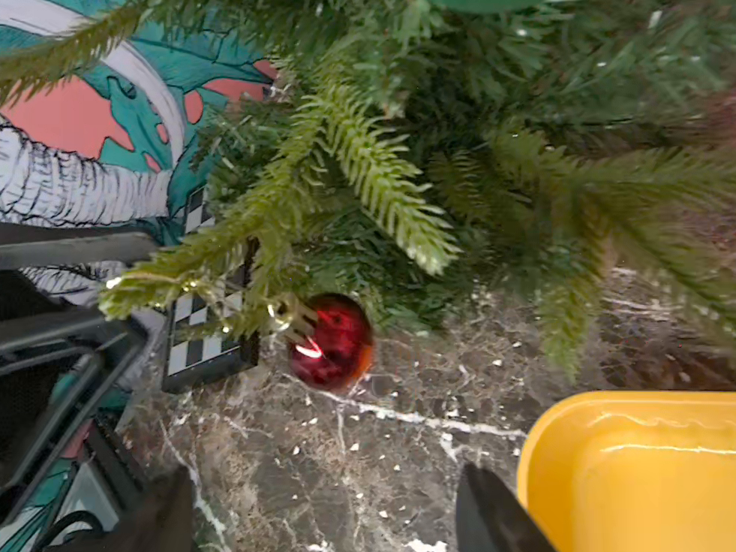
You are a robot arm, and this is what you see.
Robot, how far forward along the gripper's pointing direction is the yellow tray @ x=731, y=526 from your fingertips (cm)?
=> Still 10.7 centimetres.
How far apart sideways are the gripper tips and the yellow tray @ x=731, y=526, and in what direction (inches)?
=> 8.6 inches right, approximately.
